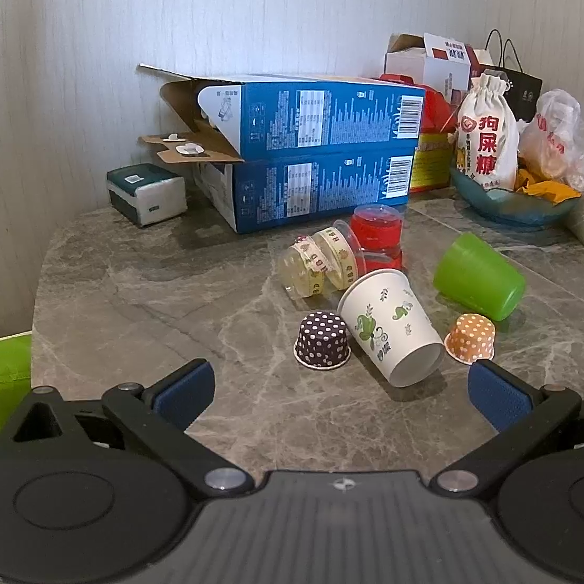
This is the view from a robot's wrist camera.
Between the green plastic cup located at (x=473, y=273) and the blue bowl located at (x=514, y=209), what's the distance, in centimeters?
Answer:
26.2
How far back from the lens is the green plastic cup located at (x=473, y=273), in centimeters?
Answer:
38.2
Check whether the width of the purple dotted baking cup located at (x=321, y=347) is under 2 cm. Yes or no?
Answer:
No
Test: the white paper cup located at (x=380, y=309) width greater than 2 cm? Yes or no?
Answer:
Yes
i need the depth for the purple dotted baking cup located at (x=321, y=347)
Give it in centimeters.
Answer:
31.9
How long is the white paper cup located at (x=380, y=309) in reality, in centimeters?
Answer:
9.8
what depth is the blue bowl at
Give it in centimeters.
Answer:
57.7
